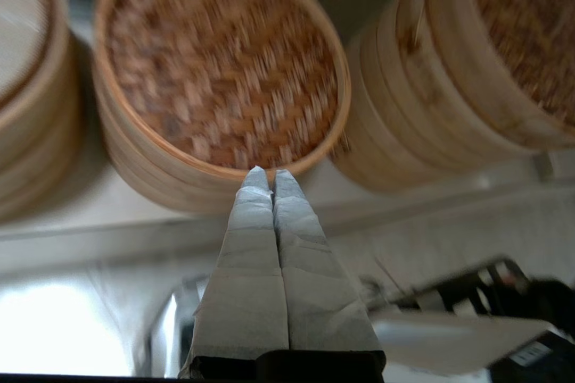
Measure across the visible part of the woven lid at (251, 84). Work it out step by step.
Actual size ≈ 23.5 cm
Endpoints: (118, 84), (338, 84)
Apparent size = 338 - 118 = 220 px
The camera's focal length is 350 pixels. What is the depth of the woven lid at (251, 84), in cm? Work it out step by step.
Depth = focal length × actual size / apparent size = 350 × 23.5 / 220 = 37.4 cm
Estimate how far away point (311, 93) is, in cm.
37.4
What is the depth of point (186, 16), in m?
0.345
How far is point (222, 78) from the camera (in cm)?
34.3
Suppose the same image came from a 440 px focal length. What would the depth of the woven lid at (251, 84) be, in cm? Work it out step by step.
Depth = focal length × actual size / apparent size = 440 × 23.5 / 220 = 47.0 cm
